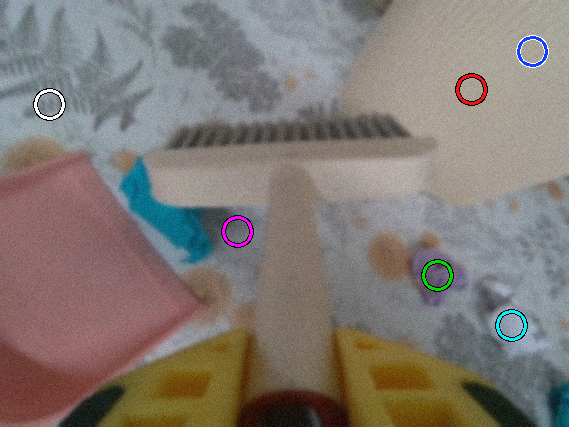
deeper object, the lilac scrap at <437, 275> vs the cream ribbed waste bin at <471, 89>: The lilac scrap.
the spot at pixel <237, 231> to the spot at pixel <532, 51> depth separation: 8.1cm.
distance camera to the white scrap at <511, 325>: 30.9cm.
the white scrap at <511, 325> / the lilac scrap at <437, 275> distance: 7.9cm.
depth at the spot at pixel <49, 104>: 25.7cm.
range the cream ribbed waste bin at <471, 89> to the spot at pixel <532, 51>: 4.3cm.
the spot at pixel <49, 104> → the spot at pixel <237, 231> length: 17.0cm.
